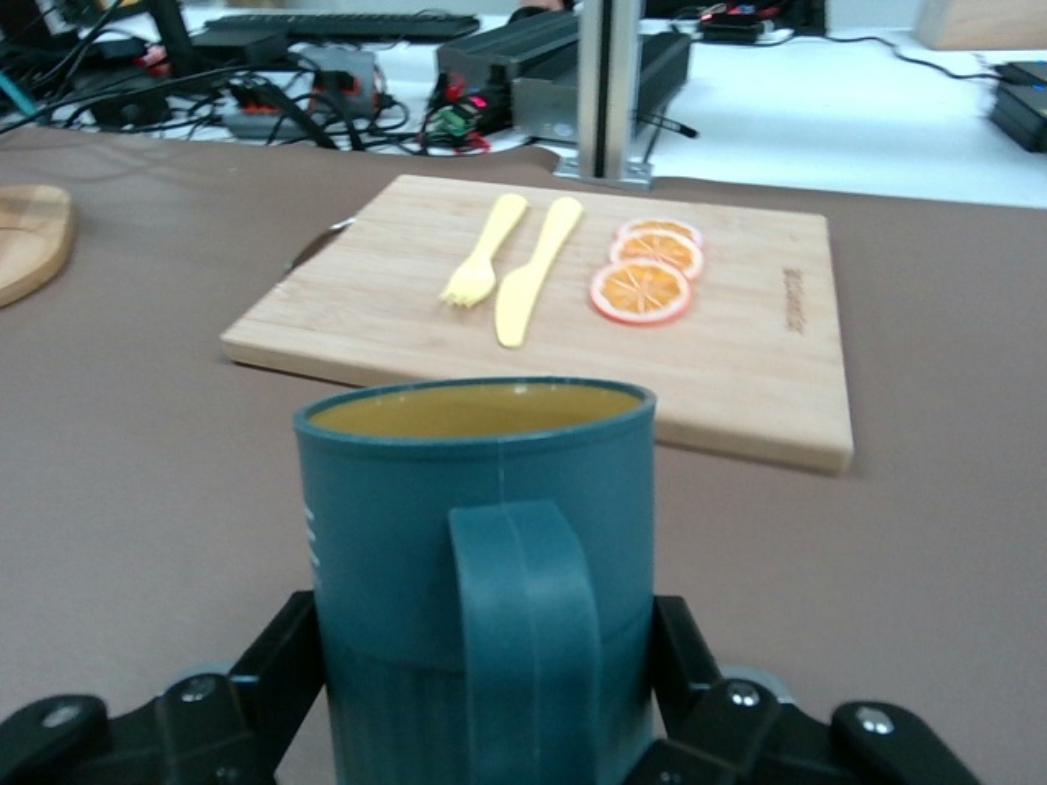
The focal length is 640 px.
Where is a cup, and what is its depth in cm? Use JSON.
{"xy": [481, 507], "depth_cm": 11.1}
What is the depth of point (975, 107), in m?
0.667
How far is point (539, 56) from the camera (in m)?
0.678
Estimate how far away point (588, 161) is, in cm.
52.3
